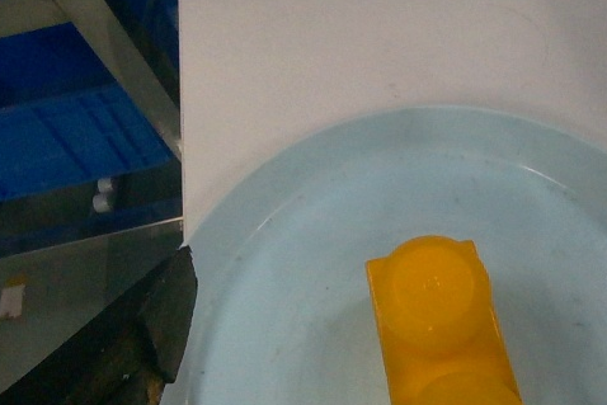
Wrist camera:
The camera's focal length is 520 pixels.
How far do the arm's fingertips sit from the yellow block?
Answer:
About 2.9 cm
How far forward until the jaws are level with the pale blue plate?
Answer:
About 3.3 cm
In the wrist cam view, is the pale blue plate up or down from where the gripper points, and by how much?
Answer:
Down by 7.0 cm
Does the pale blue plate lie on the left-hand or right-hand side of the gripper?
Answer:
Left
